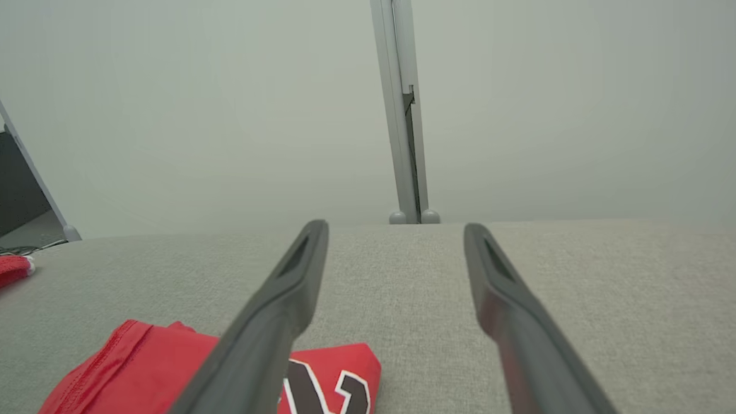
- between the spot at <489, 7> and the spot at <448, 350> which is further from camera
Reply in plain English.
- Of the spot at <489, 7> and the spot at <448, 350>, the one farther from the camera is the spot at <489, 7>.
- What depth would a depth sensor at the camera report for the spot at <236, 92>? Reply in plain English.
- From the viewpoint of this photo, the spot at <236, 92> is 717 millimeters away.
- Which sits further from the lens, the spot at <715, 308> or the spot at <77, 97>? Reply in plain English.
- Between the spot at <715, 308> and the spot at <77, 97>, the one that lies farther from the camera is the spot at <77, 97>.
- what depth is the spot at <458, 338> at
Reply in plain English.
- Seen from the camera, the spot at <458, 338> lies at a depth of 249 millimeters.
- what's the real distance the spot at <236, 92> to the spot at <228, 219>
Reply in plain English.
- The real-world distance between the spot at <236, 92> and the spot at <228, 219> is approximately 317 millimeters.
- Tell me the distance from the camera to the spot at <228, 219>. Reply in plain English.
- The distance between the camera and the spot at <228, 219> comes out to 878 millimeters.
